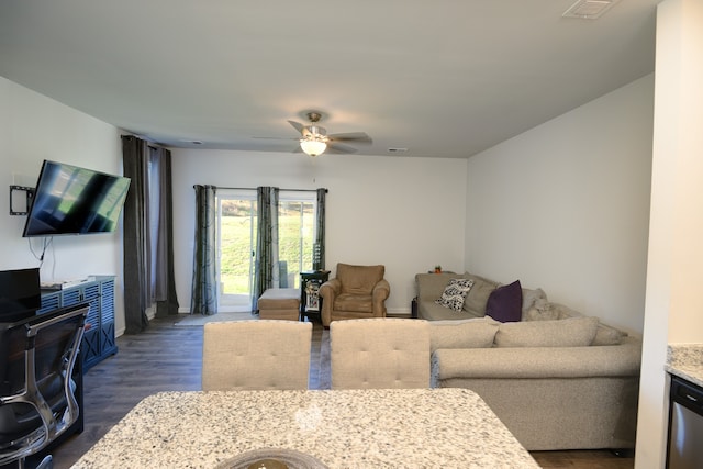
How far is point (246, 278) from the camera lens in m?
5.41

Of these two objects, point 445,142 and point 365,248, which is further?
point 365,248

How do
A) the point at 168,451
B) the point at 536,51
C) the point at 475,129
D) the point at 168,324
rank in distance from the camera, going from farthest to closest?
the point at 168,324, the point at 475,129, the point at 536,51, the point at 168,451

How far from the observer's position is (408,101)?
9.62 ft

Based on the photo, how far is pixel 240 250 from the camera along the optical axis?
5379 millimetres

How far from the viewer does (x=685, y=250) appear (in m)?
1.60

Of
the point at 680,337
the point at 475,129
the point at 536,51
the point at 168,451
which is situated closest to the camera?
the point at 168,451

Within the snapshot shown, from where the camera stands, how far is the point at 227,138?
176 inches

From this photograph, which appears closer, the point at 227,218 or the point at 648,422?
the point at 648,422

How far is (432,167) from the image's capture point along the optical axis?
5.54 metres

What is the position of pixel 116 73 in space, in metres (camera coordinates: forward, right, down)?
(2.48, -1.83, -1.26)

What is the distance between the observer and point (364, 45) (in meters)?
2.02

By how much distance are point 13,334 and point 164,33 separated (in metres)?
1.82

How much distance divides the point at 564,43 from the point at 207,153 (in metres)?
4.95

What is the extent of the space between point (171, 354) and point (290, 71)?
11.0 ft

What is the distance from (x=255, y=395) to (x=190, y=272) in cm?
469

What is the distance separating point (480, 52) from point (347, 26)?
0.90 meters

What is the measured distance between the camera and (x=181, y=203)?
5246 mm

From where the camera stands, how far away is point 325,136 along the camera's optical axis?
3213 mm

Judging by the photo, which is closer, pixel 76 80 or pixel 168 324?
pixel 76 80

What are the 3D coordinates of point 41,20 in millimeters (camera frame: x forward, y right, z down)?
(1845, -1796, -1240)

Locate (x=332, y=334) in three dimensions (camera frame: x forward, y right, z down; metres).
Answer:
(1.49, -0.09, 0.47)

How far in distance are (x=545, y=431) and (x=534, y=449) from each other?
0.15m
